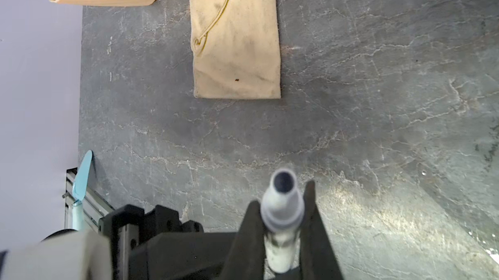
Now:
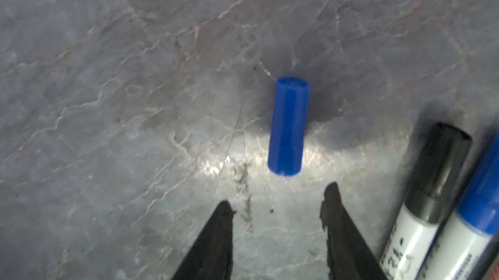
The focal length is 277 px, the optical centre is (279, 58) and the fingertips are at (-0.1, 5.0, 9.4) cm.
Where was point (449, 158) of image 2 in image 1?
out of view
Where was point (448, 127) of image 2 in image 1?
out of view
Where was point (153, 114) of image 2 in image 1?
[444, 63]
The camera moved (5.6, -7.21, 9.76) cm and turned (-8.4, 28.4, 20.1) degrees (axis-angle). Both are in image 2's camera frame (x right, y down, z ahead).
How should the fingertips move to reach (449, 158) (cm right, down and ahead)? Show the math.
Match in image 1: out of view, so can't triangulate
Estimated depth ≈ 9.9 cm
Right of the camera ≈ 6.1 cm
Down from the camera ≈ 3.3 cm
From the fingertips = (right, down, depth) - fingertips = (6.1, 3.3, 9.9) - (-0.1, 5.0, 9.4) = (6.2, -1.7, 0.5) cm
Would closing now pinch that exact spot? no
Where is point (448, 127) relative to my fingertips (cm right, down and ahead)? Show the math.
Match in image 1: out of view, so can't triangulate
Estimated depth ≈ 10.4 cm
Right of the camera ≈ 6.4 cm
Down from the camera ≈ 2.4 cm
From the fingertips = (right, down, depth) - fingertips = (6.4, 2.4, 10.4) - (-0.1, 5.0, 9.4) = (6.5, -2.6, 1.0) cm
Would closing now pinch that exact spot? no
